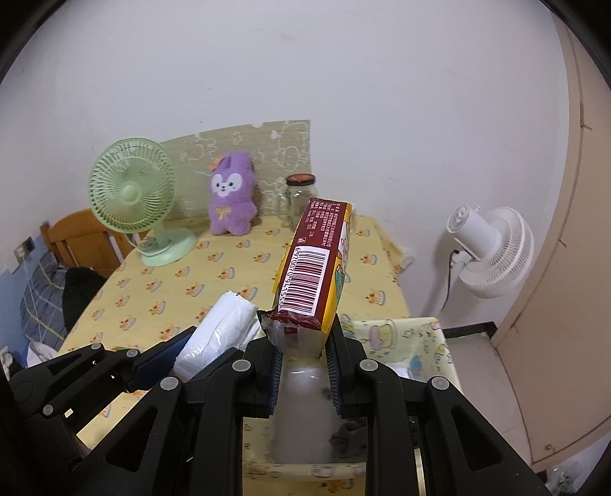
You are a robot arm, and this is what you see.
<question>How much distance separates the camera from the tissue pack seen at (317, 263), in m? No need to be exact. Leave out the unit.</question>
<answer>0.09</answer>
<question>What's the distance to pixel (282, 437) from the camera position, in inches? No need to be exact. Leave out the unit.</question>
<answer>8</answer>
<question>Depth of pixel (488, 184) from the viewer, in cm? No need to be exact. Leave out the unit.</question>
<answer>58</answer>
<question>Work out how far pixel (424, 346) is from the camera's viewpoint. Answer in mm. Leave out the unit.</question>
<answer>239</answer>
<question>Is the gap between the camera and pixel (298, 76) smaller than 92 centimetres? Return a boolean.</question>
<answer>True</answer>
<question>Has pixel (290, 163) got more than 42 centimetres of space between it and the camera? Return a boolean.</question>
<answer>True</answer>
